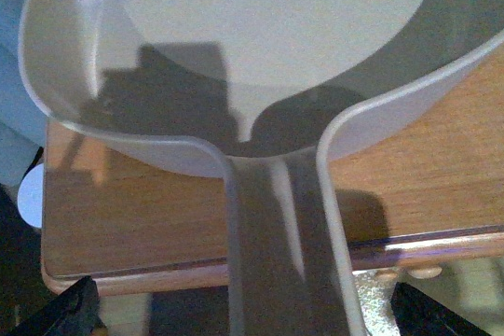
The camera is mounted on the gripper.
the dustpan near (221, 62) distance along gripper axis: 14.1 centimeters.
the dustpan near (221, 62) offset from gripper (L/R): Left by 0.3 centimeters.
Image-frame vertical shift to point the gripper at the dustpan near (221, 62): Up.
